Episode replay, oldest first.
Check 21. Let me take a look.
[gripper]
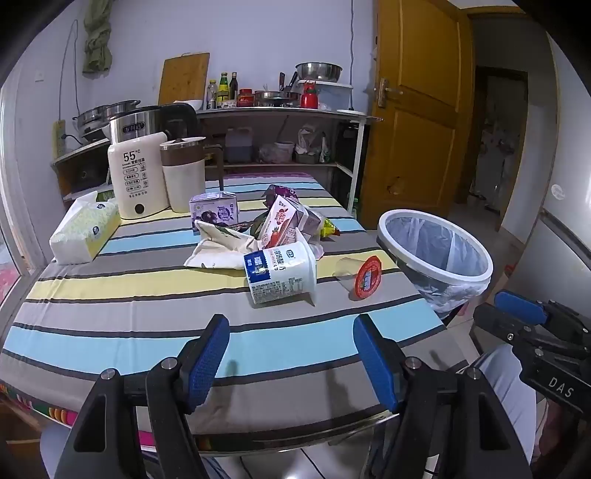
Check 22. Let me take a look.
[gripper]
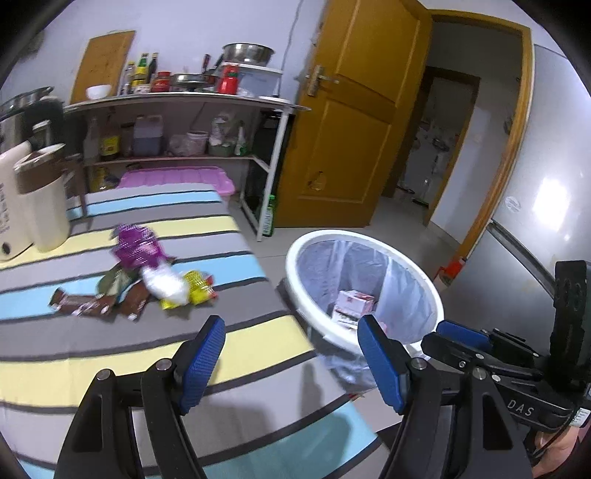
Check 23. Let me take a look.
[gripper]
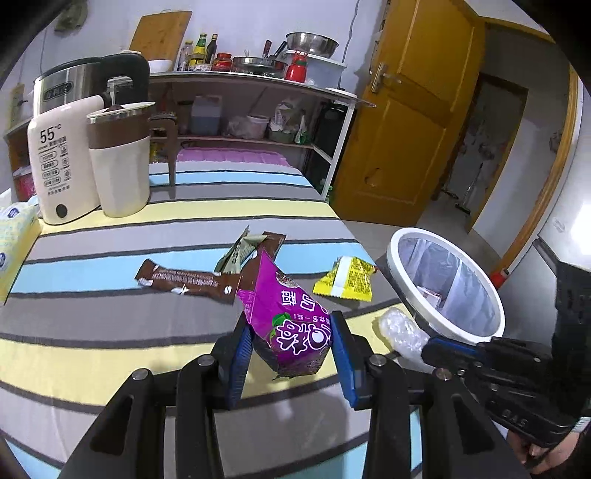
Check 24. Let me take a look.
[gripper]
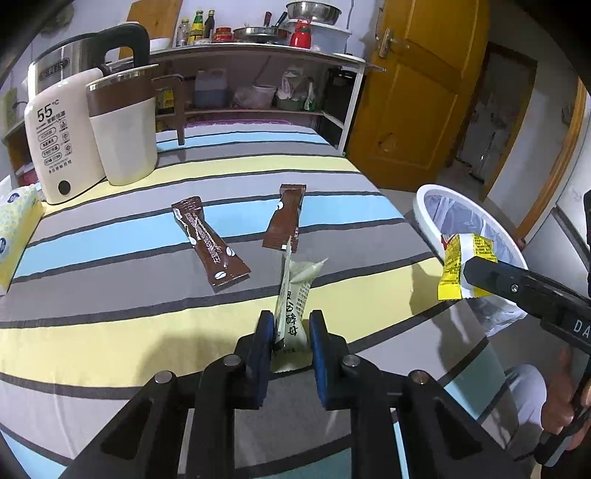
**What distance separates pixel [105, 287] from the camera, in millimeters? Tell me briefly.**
Pixel [105, 287] appears at a camera distance of 123 millimetres.

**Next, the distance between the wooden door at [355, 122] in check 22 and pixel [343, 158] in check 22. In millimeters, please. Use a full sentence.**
Between the wooden door at [355, 122] in check 22 and pixel [343, 158] in check 22, the distance is 245 millimetres.

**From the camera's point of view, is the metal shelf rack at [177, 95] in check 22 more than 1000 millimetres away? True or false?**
false

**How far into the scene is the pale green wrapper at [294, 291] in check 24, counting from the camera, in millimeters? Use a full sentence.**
The camera is separated from the pale green wrapper at [294, 291] in check 24 by 131 millimetres.

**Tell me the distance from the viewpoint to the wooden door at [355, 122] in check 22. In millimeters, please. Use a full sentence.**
The distance from the camera to the wooden door at [355, 122] in check 22 is 1111 millimetres.

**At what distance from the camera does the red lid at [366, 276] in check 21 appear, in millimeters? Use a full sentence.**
The image puts the red lid at [366, 276] in check 21 at a depth of 226 millimetres.

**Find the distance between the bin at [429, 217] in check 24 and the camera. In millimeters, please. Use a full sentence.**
Relative to the camera, the bin at [429, 217] in check 24 sits at a depth of 235 millimetres.

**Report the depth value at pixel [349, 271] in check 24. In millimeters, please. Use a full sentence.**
In camera coordinates, pixel [349, 271] in check 24 has a depth of 168 millimetres.

